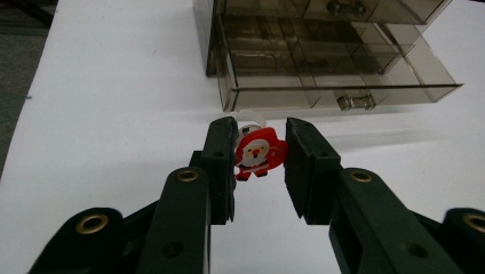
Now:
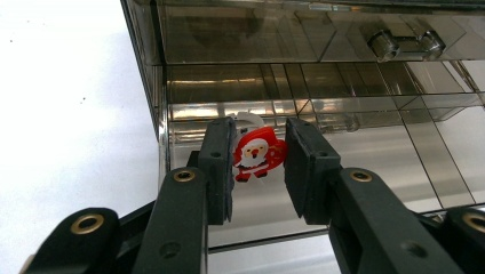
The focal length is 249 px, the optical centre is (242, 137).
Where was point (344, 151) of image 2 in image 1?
[321, 86]
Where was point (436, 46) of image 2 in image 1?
[361, 8]
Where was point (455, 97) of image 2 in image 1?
[384, 47]
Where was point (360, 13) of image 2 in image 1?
out of view
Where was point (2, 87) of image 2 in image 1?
[104, 41]
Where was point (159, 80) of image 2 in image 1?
[220, 22]
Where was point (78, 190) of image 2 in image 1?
[160, 96]
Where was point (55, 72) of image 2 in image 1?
[133, 35]
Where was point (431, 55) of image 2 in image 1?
[360, 13]
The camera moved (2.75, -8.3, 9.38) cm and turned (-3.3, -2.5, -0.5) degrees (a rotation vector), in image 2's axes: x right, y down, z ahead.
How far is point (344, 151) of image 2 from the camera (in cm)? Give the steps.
Same point in image 1: (321, 86)
Lens distortion: small
With the camera's turn undone = (321, 86) rotated by (3.3, 2.5, 0.5) degrees = (335, 71)
Disparity in y = 71 - 151 = -80 px
Pixels from centre = 71 - 137 = -66 px
Depth = (focal length * move down - pixels from centre * move ahead) / disparity = (249 * (-8.3) - (-66) * 9.38) / (-80) = (-2066.7 - (-619.08)) / (-80) = -1447.62 / (-80) = 18.1 cm
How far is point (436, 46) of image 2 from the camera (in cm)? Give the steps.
Same point in image 1: (361, 8)
Lens distortion: small
With the camera's turn undone = (361, 8) rotated by (3.3, 2.5, 0.5) degrees = (380, -13)
Disparity in y = -13 - 46 = -59 px
Pixels from centre = -13 - 137 = -150 px
Depth = (focal length * move down - pixels from centre * move ahead) / disparity = (249 * (-8.3) - (-150) * 9.38) / (-59) = (-2066.7 - (-1407)) / (-59) = -659.7 / (-59) = 11.2 cm
